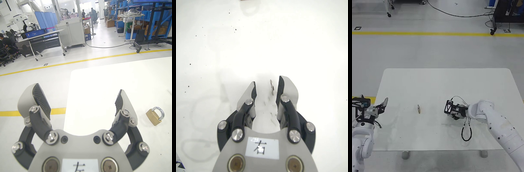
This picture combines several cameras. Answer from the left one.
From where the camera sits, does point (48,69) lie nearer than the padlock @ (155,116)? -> no
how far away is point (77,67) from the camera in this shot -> 197 cm
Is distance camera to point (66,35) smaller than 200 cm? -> no
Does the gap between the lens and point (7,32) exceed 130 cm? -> yes
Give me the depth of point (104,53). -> 230 cm
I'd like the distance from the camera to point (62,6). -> 247 cm
